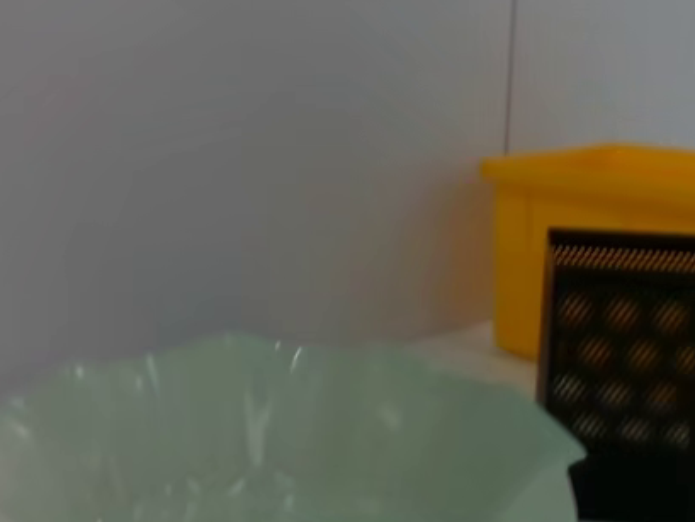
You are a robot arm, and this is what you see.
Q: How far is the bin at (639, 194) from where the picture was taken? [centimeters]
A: I'd say 54.2 centimeters.
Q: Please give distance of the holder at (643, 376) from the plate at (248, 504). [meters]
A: Approximately 0.167 meters.
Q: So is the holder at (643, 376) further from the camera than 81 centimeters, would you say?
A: no
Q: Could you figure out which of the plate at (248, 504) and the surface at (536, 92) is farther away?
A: The surface at (536, 92) is deeper.
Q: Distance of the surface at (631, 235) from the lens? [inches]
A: It's about 18.2 inches away.
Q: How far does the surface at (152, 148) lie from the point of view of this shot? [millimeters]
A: It's roughly 507 millimeters from the lens.
